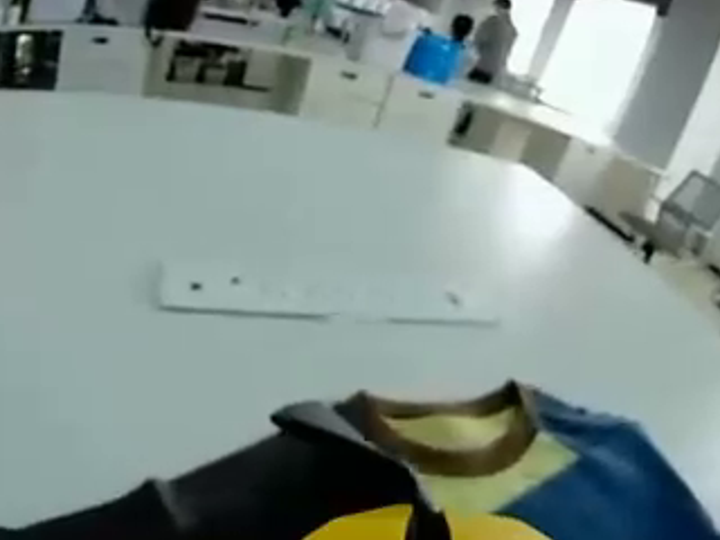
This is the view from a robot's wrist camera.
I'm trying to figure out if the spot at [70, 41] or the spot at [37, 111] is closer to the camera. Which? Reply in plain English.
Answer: Between the spot at [70, 41] and the spot at [37, 111], the one that comes first in depth is the spot at [37, 111].
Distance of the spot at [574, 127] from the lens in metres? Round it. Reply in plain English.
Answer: The spot at [574, 127] has a depth from the camera of 3.1 metres.
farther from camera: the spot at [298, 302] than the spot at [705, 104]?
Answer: no
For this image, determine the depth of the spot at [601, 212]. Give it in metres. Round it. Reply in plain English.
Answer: The camera is separated from the spot at [601, 212] by 3.1 metres.
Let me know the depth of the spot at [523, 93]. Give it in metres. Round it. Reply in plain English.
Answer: The z-distance from the camera to the spot at [523, 93] is 4.2 metres.
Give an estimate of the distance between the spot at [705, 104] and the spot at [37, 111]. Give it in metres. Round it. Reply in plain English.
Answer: The actual distance between the spot at [705, 104] and the spot at [37, 111] is close to 4.5 metres.
